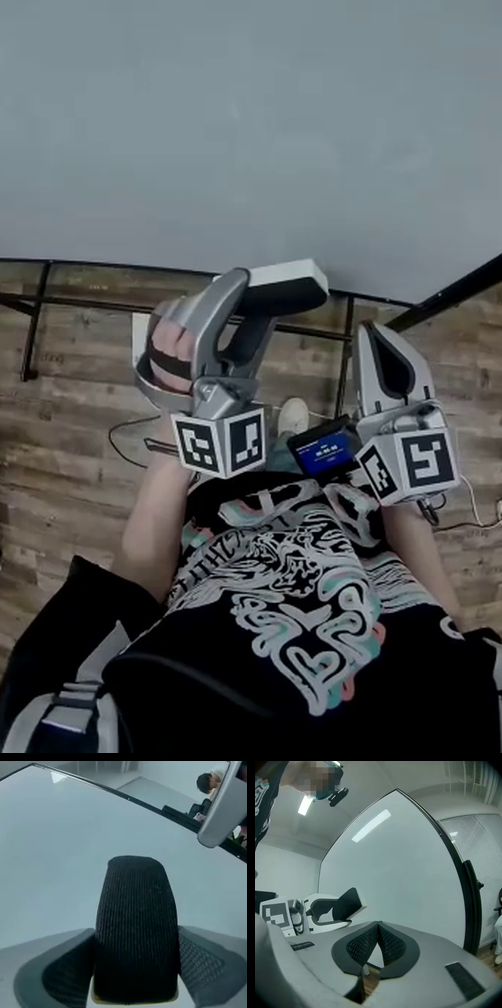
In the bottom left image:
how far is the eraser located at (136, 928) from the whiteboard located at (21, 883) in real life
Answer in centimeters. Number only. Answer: 19.2
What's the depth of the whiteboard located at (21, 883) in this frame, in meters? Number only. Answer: 0.190
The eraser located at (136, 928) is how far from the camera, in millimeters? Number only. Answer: 103
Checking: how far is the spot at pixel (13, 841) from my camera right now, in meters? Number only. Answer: 0.217
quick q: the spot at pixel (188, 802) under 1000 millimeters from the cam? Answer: no
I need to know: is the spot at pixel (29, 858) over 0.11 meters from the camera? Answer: yes
